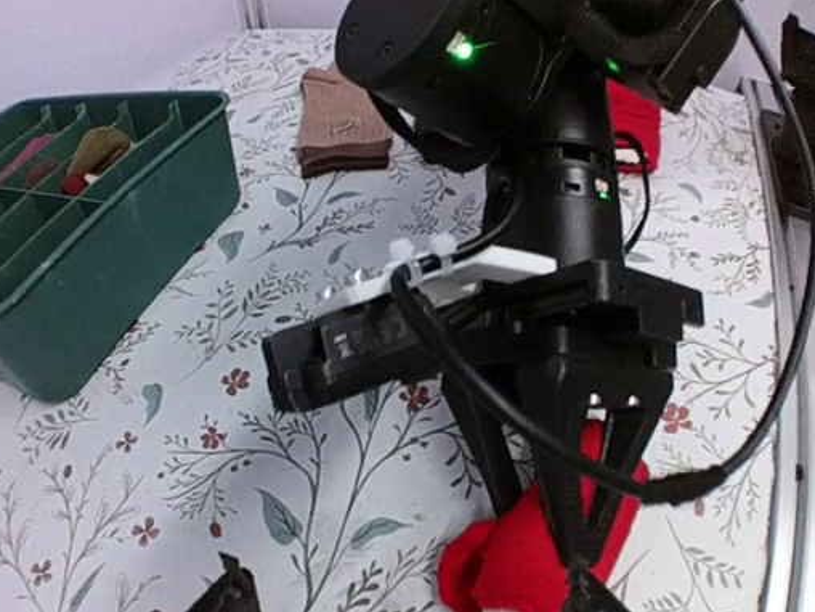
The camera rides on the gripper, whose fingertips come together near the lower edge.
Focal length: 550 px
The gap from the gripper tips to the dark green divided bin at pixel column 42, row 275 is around 23.7cm.
